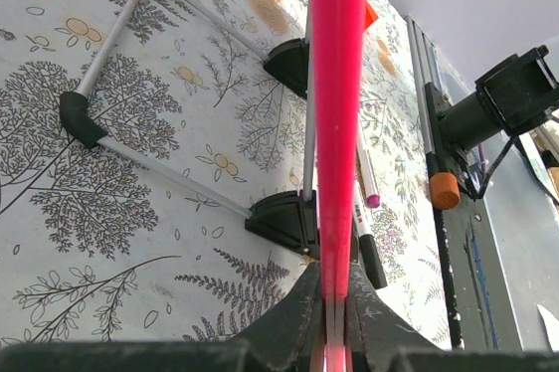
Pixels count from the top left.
Operator: If I flick the marker located at (368, 250) sideways toward whichever left-or-right border of the image is closest, does it go left or right?
Robot: right
Operator: If rows were numbered upward starting from the bottom edge, which of the pink strip located at (336, 8) or the marker located at (368, 250) would be in a lower-numbered row?
Robot: the marker
